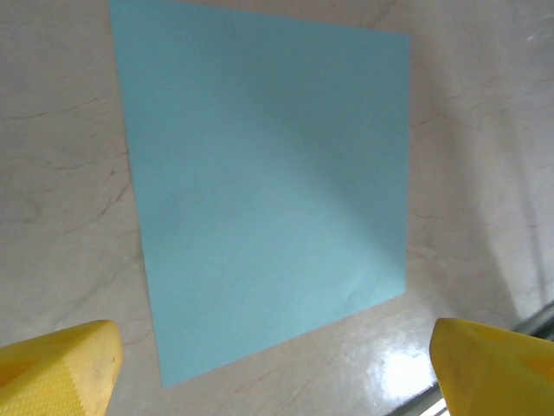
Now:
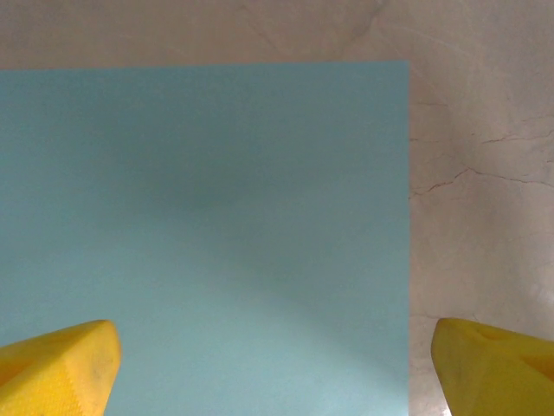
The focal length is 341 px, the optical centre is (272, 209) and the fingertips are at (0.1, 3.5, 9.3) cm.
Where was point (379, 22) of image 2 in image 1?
[395, 8]
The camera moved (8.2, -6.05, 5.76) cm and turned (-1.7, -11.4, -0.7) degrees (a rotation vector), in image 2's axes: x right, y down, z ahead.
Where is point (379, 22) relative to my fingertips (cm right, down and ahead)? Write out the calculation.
Same point in image 1: (395, 8)
Lens distortion: small
Corrected for the turn = (395, 8) rotated by (1.7, 11.4, 0.7) degrees = (485, -25)
Disparity in x = 485 - 379 = 106 px
Pixels from centre = 485 - 272 = 213 px
Depth = (focal length * move right - pixels from centre * move ahead) / disparity = (341 * 8.2 - 213 * 5.76) / 106 = (2796.2 - 1226.88) / 106 = 1569.32 / 106 = 14.8 cm
Right of the camera = (x - centre x) * depth / focal length = (379 - 272) * 14.8 / 341 = 4.6 cm
Down from the camera = (y - centre y) * depth / focal length = (22 - 209) * 14.8 / 341 = -8.1 cm
Offset = (right, down, depth) - fingertips = (4.6, -8.1, 14.8) - (0.1, 3.5, 9.3) = (4.5, -11.6, 5.5) cm
Between the fingers? no
